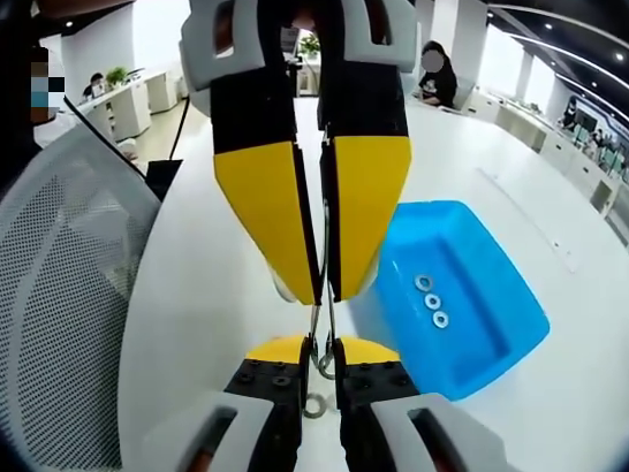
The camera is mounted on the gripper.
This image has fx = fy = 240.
The distance from the camera to the container located at (495, 343) is 160 mm.
From where the picture was taken, the bench located at (207, 291) is about 197 mm away.
The estimated distance from the bench located at (207, 291) to the container located at (495, 343) is 265 mm.
Between pixel (408, 254) and pixel (160, 403), the nearer to the camera turns out to be pixel (160, 403).
From where the picture was taken, pixel (446, 386) is about 104 mm away.
The z-distance from the camera to pixel (220, 379) is 145 mm.
The distance from the camera to pixel (163, 55) exceeds that to pixel (447, 250) by 2466 mm.
